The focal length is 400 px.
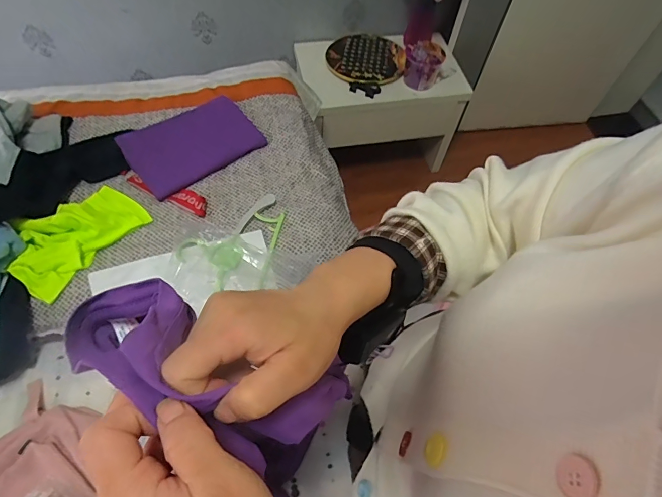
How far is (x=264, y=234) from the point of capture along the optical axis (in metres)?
0.780

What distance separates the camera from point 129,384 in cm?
19.0

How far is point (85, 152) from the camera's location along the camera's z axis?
88.3cm

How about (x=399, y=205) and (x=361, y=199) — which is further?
(x=361, y=199)

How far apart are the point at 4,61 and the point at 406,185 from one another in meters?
1.598

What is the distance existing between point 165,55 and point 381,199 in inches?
41.04

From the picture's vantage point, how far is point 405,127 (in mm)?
1537

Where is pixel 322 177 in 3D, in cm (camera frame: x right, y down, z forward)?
(-1.8, -15.6, 88.4)

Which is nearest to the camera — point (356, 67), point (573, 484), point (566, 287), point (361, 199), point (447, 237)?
point (573, 484)

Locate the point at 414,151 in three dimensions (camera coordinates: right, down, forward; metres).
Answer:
(0.358, -0.413, 1.708)

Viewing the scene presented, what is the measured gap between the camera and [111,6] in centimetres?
129.7

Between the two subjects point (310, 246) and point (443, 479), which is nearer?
point (443, 479)

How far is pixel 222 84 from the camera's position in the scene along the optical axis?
102.8 cm

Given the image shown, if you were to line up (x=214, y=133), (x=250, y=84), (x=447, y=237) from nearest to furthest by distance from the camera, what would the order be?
(x=447, y=237) < (x=214, y=133) < (x=250, y=84)

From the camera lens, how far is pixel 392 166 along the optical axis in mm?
1777

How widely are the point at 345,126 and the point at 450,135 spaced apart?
0.493 meters

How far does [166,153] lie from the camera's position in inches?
33.90

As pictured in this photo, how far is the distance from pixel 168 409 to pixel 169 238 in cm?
64.3

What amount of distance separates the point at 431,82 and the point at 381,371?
1.262 metres

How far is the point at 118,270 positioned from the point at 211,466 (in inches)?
25.34

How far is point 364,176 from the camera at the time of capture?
178.7cm

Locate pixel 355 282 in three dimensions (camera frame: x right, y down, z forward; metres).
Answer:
(0.016, 0.022, 0.254)

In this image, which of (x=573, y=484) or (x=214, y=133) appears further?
(x=214, y=133)
